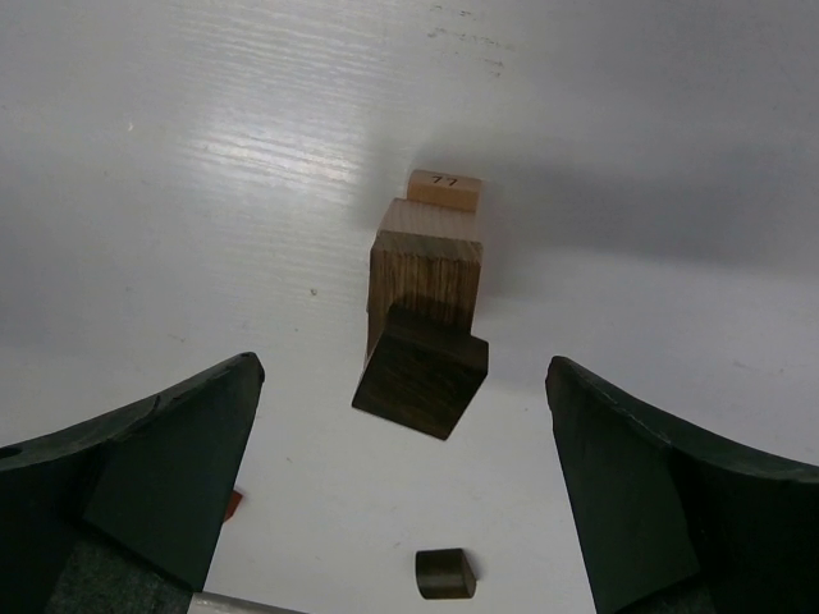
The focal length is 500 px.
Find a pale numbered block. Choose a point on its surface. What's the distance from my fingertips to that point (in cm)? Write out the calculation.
Where the fingertips would meet: at (402, 367), depth: about 14.9 cm
Pale numbered block: at (444, 188), depth: about 16.9 cm
Ahead = object depth - fingertip depth = 16.9 - 14.9 = 2.0 cm
Right of the fingertips: about 1.4 cm
Down from the fingertips: about -5.7 cm
Straight-line distance = sqrt(ahead^2 + right^2 + down^2) = sqrt(2.0^2 + 1.4^2 + (-5.7)^2) = 6.2 cm
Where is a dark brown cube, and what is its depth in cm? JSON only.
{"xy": [422, 371], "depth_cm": 13.6}
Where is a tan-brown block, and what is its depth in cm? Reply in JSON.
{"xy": [425, 264], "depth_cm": 13.3}
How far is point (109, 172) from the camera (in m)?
0.194
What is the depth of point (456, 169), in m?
0.178
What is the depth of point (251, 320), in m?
0.225
